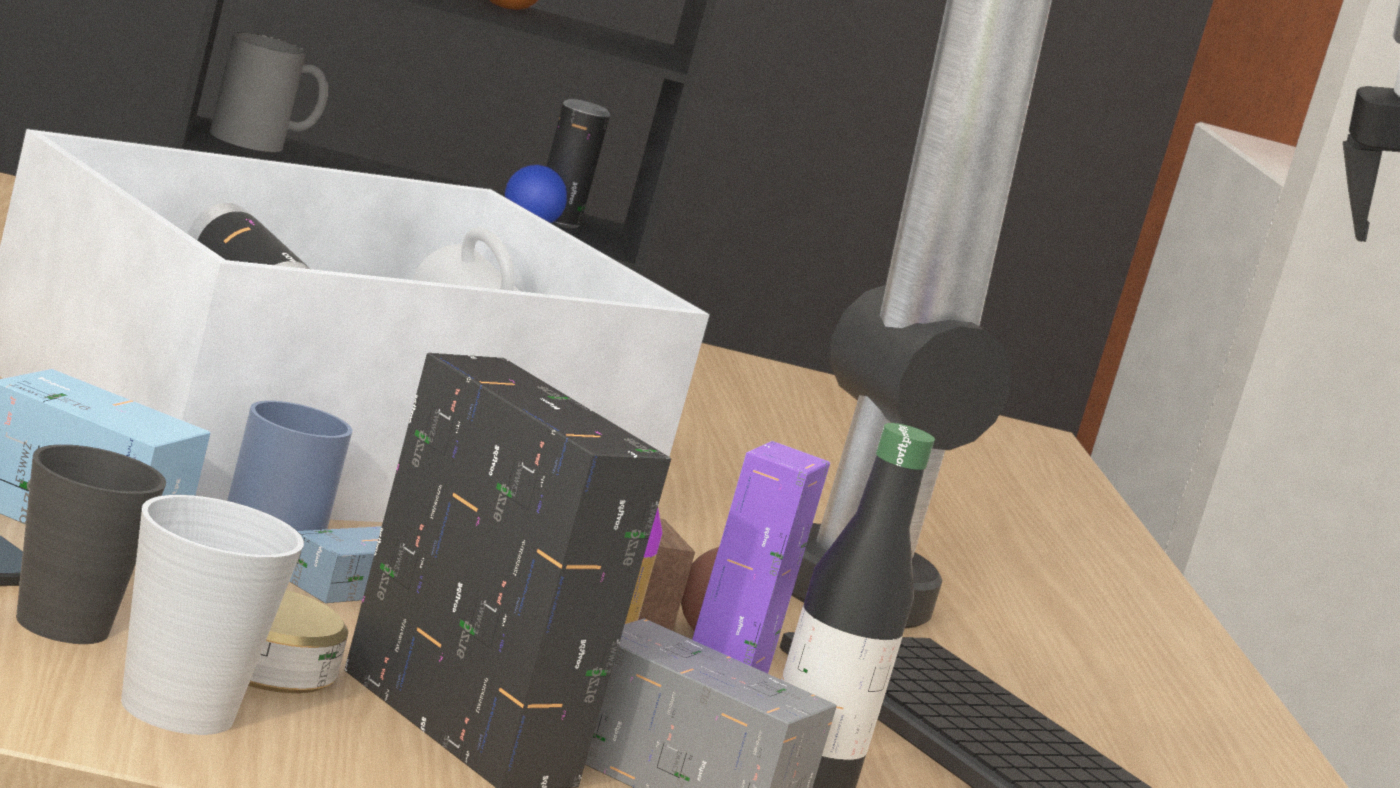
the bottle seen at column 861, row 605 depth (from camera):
179 centimetres
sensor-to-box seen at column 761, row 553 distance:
182 centimetres
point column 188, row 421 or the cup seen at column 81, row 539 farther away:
Point column 188, row 421
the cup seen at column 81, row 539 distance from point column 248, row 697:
13 centimetres
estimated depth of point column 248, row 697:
176 centimetres
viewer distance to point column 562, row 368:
219 centimetres
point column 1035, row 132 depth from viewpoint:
479 centimetres
